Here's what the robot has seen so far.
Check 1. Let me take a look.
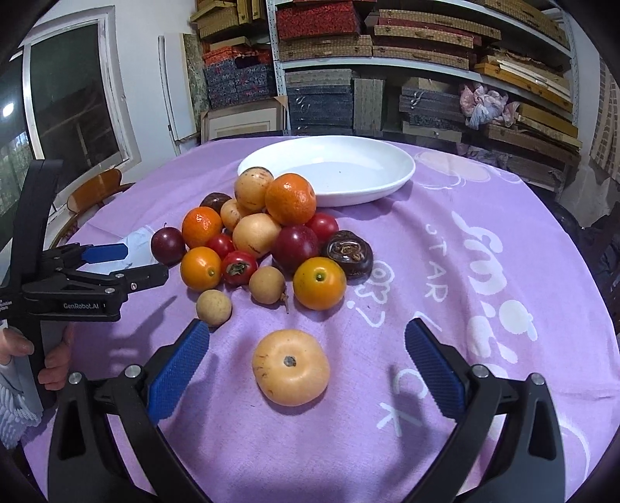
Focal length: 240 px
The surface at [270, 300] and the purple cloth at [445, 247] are 0.15 meters apart.
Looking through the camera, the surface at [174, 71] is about 1.03 meters away.
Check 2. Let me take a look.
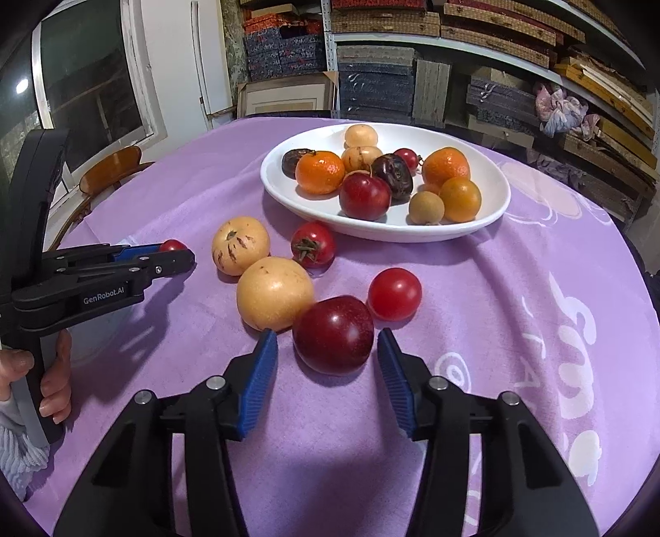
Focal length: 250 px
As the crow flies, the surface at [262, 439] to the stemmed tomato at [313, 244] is 0.12 meters.
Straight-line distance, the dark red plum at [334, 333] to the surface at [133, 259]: 0.13 meters.
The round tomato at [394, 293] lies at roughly 0.13 meters from the camera.
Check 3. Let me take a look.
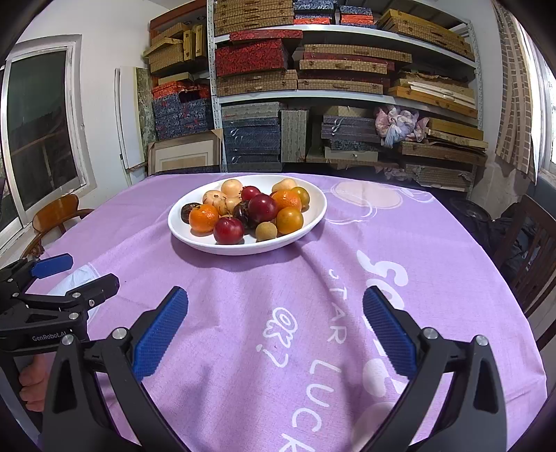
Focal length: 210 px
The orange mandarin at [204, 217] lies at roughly 0.30 meters from the camera.
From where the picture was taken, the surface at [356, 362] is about 0.14 meters away.
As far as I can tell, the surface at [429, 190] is 1.11 meters from the camera.
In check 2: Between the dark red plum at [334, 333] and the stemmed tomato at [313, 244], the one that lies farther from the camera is the stemmed tomato.
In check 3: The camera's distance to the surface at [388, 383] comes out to 0.11 meters.
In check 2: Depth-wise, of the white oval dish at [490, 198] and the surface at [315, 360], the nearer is the surface at [315, 360].
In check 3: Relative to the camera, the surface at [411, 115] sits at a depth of 1.00 meters.
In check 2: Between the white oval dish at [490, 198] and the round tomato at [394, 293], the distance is 0.16 meters.
